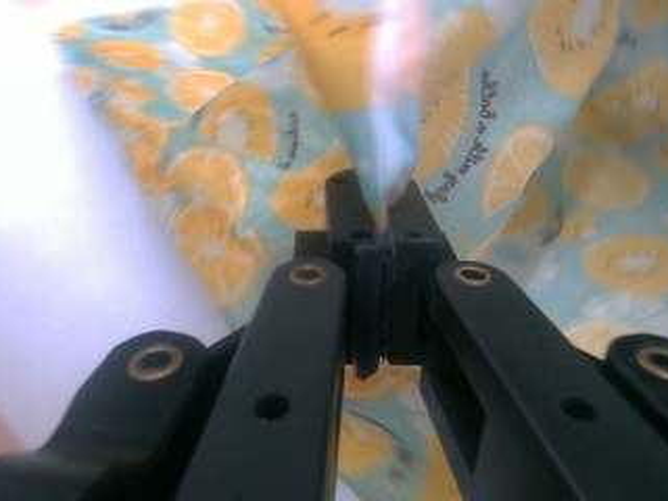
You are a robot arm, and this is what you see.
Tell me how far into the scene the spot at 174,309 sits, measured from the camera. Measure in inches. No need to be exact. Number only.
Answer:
9
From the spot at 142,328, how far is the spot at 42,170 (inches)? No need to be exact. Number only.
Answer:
5
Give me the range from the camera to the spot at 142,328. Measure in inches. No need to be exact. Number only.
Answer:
9
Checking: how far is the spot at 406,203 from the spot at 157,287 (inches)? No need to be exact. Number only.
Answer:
7
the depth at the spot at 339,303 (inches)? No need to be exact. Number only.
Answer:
3
